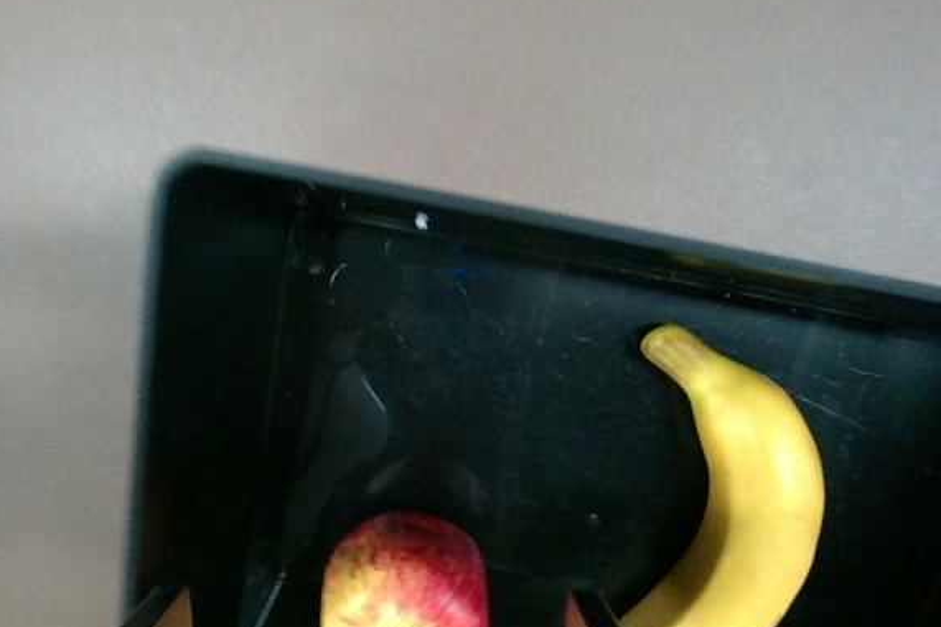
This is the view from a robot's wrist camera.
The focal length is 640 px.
If this image were projected onto a thin translucent screen, which side of the banana at pixel (x=744, y=525) would the red apple at pixel (x=401, y=612) seem to be on, left or right, to someone standing beside the projector?
left
After mirroring the image left-to-right, is the banana at pixel (x=744, y=525) on the left or right side?
left
